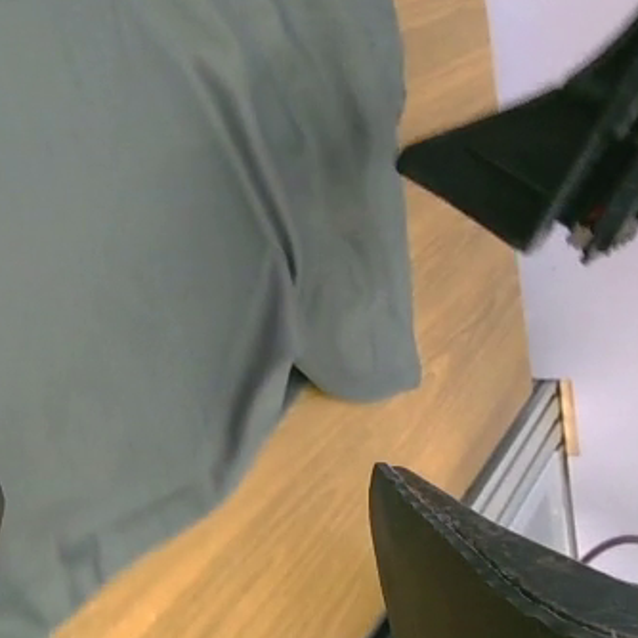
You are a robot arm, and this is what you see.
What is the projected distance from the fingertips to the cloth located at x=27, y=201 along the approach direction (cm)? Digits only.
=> 14.7
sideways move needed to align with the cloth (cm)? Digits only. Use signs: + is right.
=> -6.2
